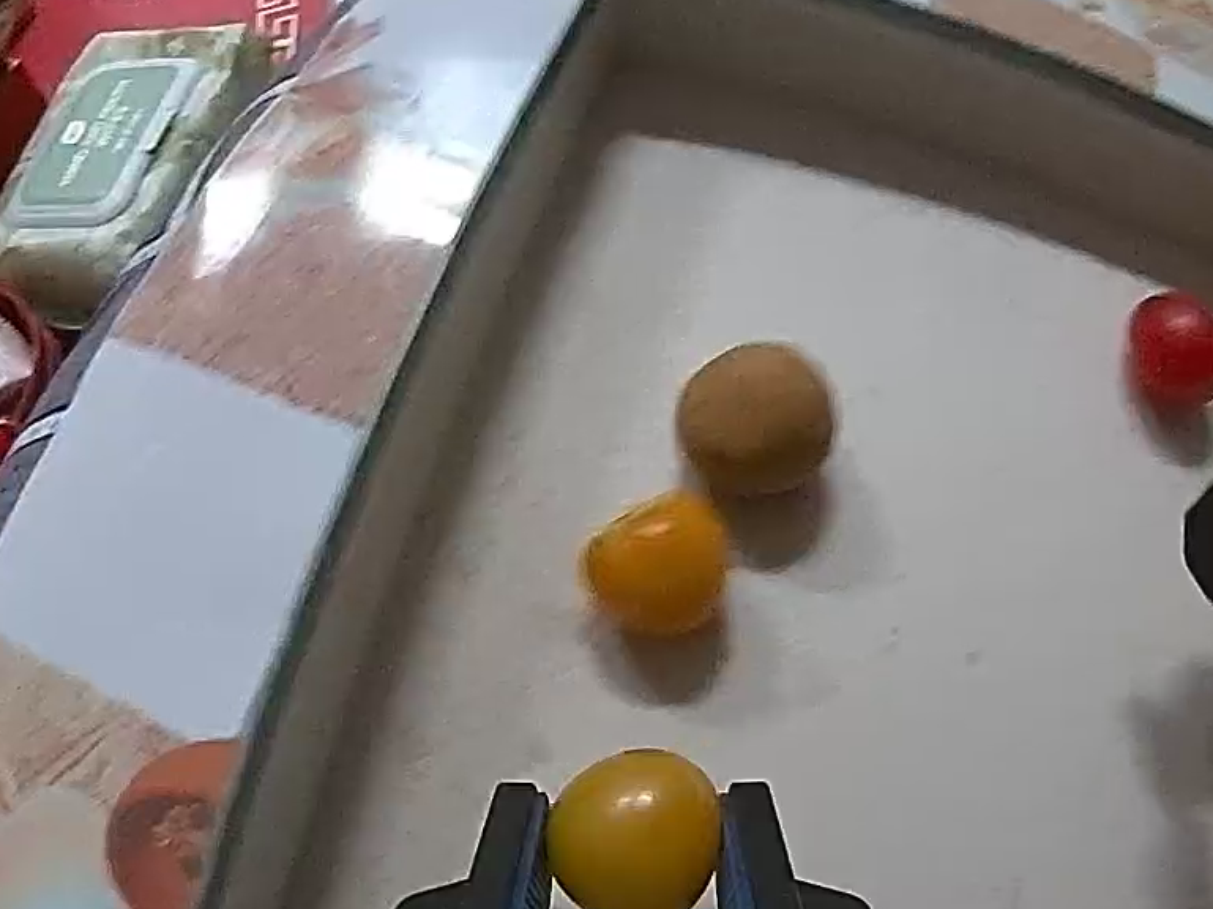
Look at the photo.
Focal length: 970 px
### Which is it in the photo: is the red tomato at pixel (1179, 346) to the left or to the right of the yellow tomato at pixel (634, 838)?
Right

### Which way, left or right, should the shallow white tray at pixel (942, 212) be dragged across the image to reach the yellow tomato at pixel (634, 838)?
Left

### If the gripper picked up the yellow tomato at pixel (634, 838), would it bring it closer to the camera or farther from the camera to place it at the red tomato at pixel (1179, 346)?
Farther

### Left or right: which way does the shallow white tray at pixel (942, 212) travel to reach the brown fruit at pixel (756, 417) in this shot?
Left

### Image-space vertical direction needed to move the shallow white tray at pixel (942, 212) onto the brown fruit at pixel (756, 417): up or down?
Down

